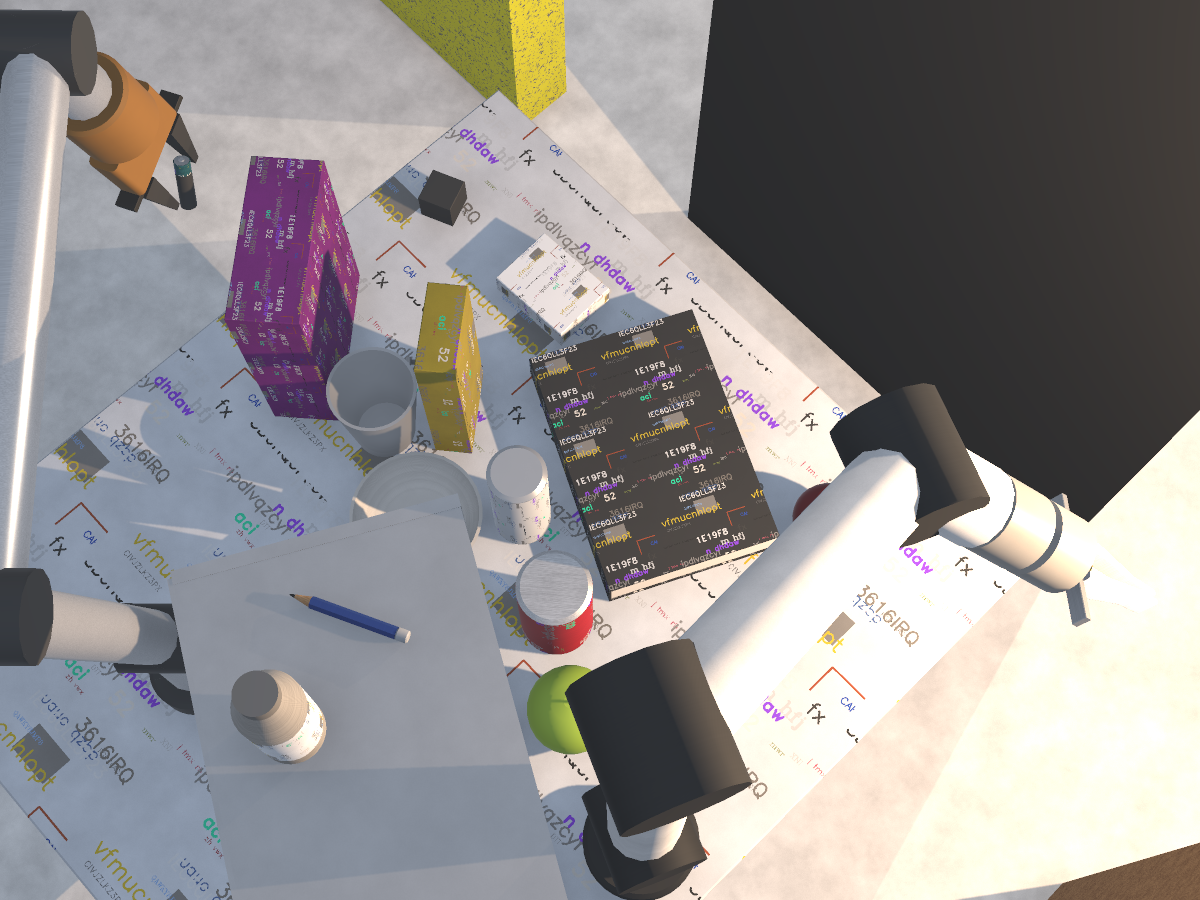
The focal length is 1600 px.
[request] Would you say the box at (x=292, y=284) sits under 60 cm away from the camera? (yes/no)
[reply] No
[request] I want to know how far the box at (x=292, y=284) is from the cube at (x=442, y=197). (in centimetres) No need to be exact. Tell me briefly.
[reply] Around 29 cm.
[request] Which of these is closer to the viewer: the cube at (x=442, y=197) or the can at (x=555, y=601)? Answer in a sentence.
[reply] The can is closest.
